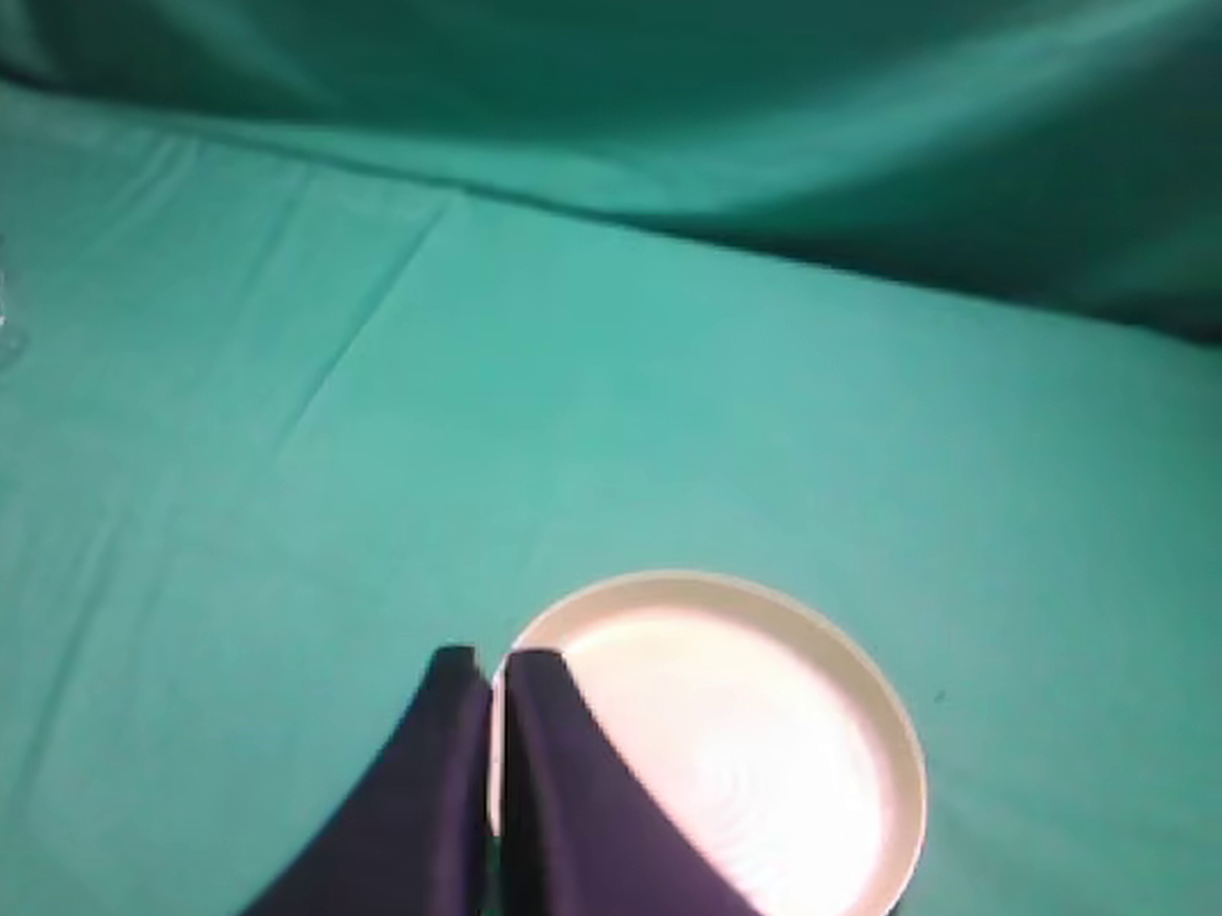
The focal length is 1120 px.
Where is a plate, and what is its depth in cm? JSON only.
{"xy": [745, 754], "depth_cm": 50.5}
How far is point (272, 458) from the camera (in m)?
0.651
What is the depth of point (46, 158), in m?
0.913
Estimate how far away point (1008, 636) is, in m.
0.557
